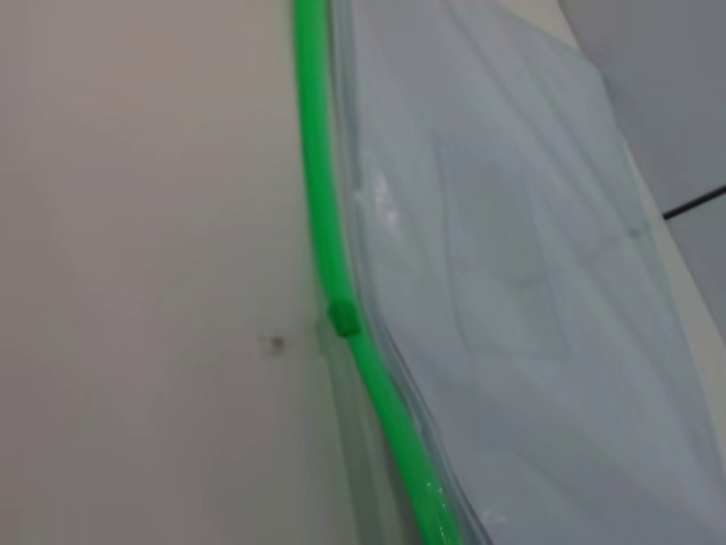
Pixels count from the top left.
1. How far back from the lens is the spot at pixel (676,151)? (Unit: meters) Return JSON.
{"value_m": 0.411}
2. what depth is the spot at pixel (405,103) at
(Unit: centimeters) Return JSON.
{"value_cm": 29.0}
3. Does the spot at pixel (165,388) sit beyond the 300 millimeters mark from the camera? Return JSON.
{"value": false}
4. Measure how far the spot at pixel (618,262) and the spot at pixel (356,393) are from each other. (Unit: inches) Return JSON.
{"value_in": 7.8}
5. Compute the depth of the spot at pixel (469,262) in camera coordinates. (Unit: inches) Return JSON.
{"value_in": 10.9}
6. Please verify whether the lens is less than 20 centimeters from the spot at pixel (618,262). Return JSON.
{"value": false}
